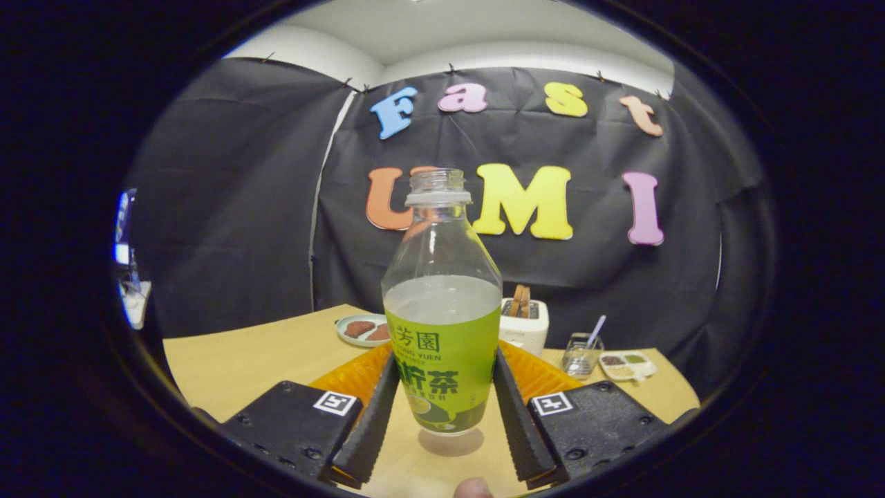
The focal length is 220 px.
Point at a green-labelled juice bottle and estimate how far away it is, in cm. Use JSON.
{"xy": [440, 282], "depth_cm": 9.6}
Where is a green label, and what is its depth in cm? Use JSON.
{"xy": [444, 353], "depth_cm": 9.4}
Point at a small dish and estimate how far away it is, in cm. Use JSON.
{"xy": [376, 319], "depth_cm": 64.5}
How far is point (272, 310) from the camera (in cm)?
68.7
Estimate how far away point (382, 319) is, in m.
0.646
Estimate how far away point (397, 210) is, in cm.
79.1
